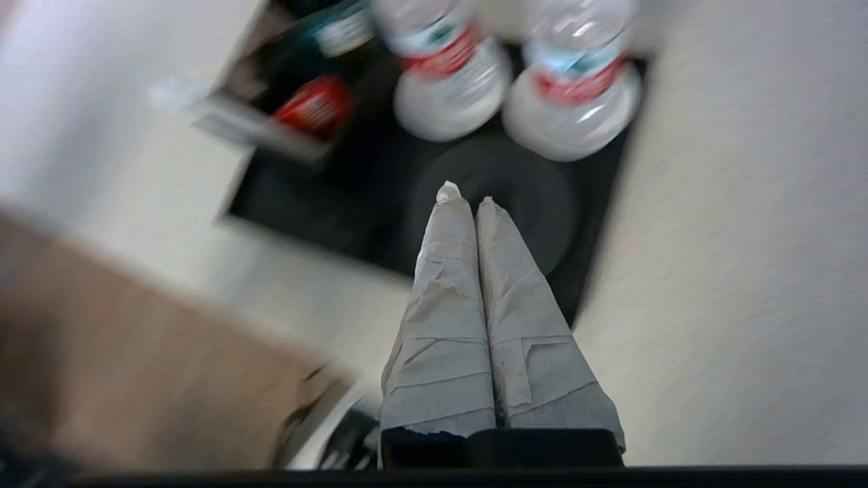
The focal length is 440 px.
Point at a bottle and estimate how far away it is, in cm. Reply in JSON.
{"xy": [577, 89], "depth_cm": 28.6}
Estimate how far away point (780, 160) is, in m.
0.30
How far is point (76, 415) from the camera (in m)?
1.57
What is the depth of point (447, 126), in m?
0.38
